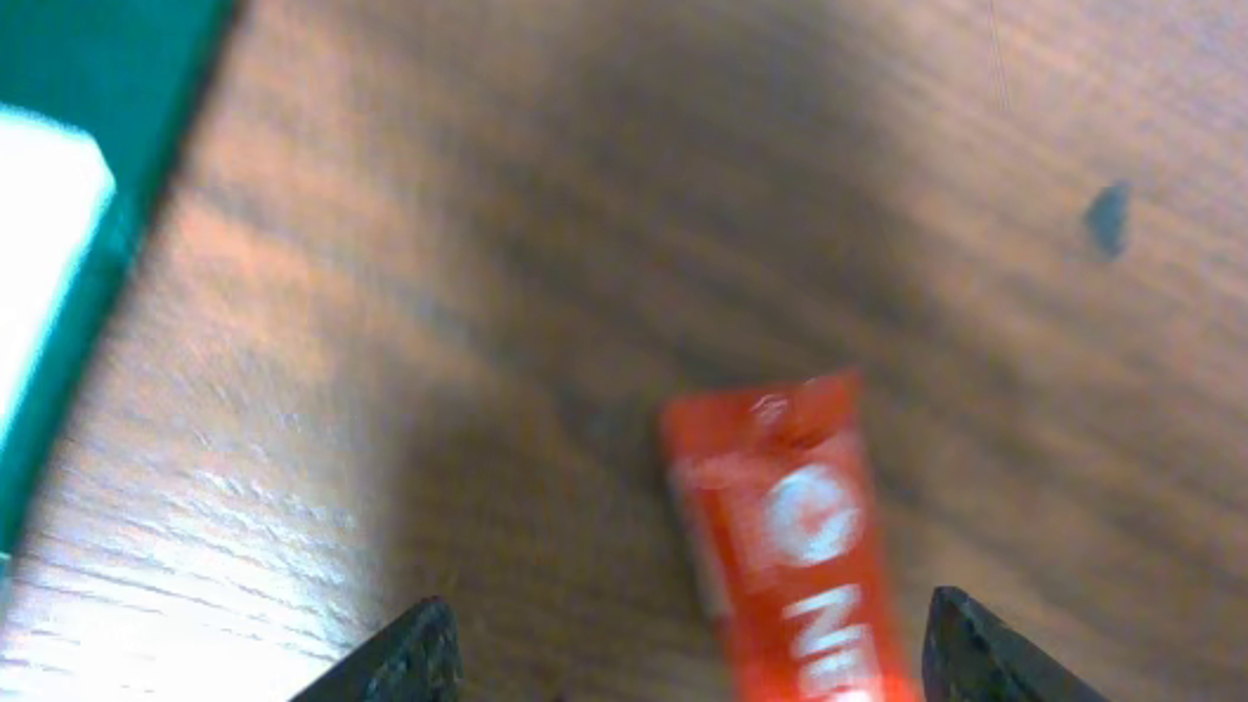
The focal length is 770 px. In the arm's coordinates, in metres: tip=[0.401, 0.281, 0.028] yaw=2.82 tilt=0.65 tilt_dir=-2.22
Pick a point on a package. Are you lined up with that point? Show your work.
Package: pixel (762, 443)
Going straight down, the gripper lands at: (632, 630)
Offset right in the image ≈ 0.021 m
Offset up in the image ≈ 0.030 m
Image right, in the arm's axes = (cos(yaw), sin(yaw)) = (cos(2.82), sin(2.82)) = (-0.949, 0.316)
Image up, in the arm's axes = (-sin(yaw), cos(yaw)) = (-0.316, -0.949)
Move = offset right × image right + offset up × image up = 0.021 × (-0.949, 0.316) + 0.030 × (-0.316, -0.949) = (-0.029, -0.022) m
New position = tip + move = (0.401, 0.281) + (-0.029, -0.022) = (0.372, 0.259) m
Length of the move = √((-0.029)² + (-0.022)²) = 0.036 m
Lined up (within 0.02 m)? 0.036 ≥ 0.02, so no
